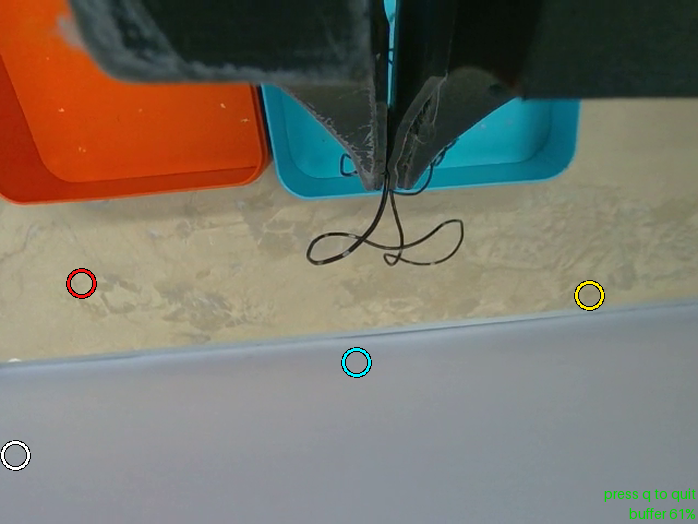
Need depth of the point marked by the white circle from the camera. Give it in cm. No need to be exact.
About 34 cm
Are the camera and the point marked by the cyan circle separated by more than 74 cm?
Nope
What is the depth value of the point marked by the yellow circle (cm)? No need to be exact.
About 38 cm
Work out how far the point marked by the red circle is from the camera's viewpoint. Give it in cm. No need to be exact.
About 40 cm
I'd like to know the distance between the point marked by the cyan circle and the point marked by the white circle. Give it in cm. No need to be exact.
About 26 cm
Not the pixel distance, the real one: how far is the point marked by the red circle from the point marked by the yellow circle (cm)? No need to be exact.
About 42 cm
